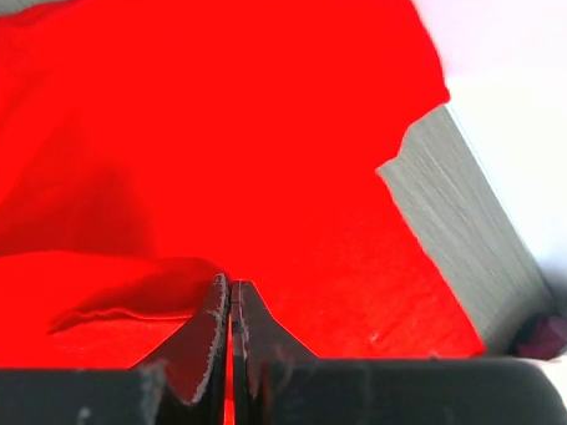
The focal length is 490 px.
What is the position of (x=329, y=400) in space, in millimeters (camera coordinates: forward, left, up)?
(33, -3, -13)

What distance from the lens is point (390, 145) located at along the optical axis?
428 millimetres

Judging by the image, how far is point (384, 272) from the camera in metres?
0.479

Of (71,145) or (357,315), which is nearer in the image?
(71,145)

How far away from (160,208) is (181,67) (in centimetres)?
8.8

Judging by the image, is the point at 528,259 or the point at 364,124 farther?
the point at 528,259

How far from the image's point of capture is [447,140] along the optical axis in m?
0.484

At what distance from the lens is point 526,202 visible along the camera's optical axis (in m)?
0.562

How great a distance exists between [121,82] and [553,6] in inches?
10.65

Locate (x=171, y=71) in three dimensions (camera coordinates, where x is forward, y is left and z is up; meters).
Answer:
(0.294, 0.068, 0.085)

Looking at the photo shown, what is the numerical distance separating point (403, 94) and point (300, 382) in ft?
1.348

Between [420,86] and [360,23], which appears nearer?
[360,23]

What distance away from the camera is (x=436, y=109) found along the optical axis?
18.19 inches

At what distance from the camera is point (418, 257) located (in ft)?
1.658

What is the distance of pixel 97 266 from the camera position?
11.92 inches

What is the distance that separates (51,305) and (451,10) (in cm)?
34.7

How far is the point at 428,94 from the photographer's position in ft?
1.430

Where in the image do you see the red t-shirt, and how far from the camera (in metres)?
(156, 152), 0.299 metres
